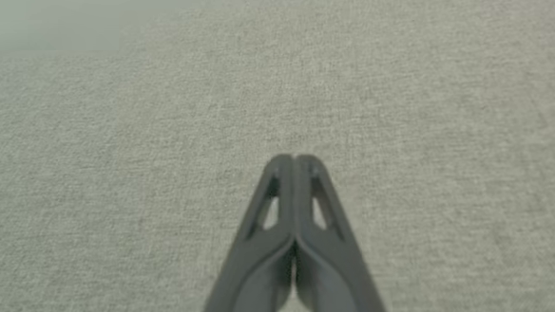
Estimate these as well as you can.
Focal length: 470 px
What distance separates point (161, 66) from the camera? Point (161, 66) sits about 29.8 cm away.
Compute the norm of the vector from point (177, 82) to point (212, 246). Just about 13.0 cm.
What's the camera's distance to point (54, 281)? The camera is 18.6 cm from point (54, 281).
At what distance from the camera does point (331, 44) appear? Point (331, 44) sits about 26.5 cm away.
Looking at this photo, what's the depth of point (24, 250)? It's about 20.3 cm away.
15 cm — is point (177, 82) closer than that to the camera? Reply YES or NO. NO
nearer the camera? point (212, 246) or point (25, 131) I'd say point (212, 246).
